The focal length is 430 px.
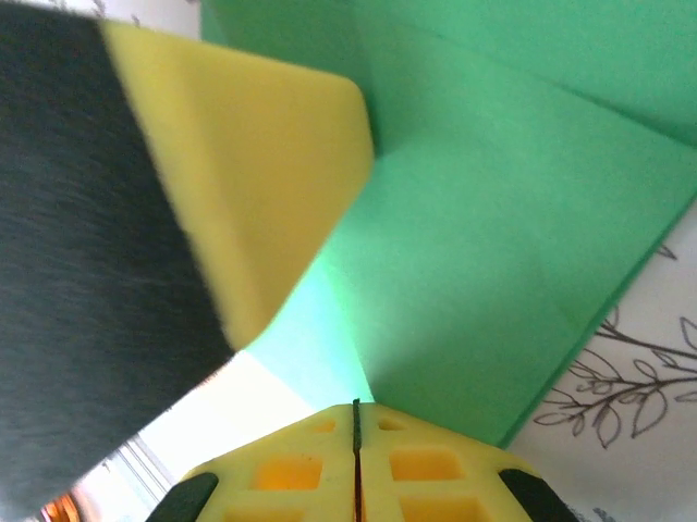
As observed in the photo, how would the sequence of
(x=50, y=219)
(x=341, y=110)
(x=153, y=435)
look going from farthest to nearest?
(x=153, y=435) > (x=341, y=110) > (x=50, y=219)

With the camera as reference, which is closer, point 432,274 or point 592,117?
point 592,117

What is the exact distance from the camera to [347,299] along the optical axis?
91 millimetres

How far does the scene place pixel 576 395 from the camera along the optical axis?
0.213ft

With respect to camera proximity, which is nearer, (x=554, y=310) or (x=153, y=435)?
(x=554, y=310)

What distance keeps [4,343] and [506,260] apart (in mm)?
62

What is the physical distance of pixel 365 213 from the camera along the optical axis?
0.261ft

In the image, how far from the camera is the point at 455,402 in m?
0.081

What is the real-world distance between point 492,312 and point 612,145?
0.030 meters

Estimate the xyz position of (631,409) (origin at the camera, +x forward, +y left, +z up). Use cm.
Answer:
(6.0, -4.0, -2.1)

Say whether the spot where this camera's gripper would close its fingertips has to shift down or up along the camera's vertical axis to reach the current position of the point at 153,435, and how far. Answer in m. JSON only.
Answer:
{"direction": "down", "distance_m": 0.061}

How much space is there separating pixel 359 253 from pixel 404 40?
0.126ft

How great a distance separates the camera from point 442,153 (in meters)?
0.065

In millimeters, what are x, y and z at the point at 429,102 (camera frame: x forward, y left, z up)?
(64, -12, 24)

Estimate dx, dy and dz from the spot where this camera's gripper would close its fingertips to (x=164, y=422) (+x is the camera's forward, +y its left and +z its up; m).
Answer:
(0.117, 0.094, -0.045)

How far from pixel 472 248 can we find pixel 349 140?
0.084ft

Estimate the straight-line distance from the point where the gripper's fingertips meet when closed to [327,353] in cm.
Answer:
1.8

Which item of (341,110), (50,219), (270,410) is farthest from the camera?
(270,410)

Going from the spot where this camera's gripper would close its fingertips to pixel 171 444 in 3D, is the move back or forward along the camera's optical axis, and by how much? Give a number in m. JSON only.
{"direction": "forward", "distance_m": 0.123}

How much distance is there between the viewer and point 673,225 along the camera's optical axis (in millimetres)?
50

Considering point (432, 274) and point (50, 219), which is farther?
point (432, 274)

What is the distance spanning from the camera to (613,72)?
4.8 cm

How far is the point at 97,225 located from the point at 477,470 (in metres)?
0.059

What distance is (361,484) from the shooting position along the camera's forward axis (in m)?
0.062

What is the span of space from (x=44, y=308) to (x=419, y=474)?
61 mm

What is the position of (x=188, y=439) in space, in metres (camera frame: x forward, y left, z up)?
(0.195, 0.075, -0.083)

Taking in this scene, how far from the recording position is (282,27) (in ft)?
0.252
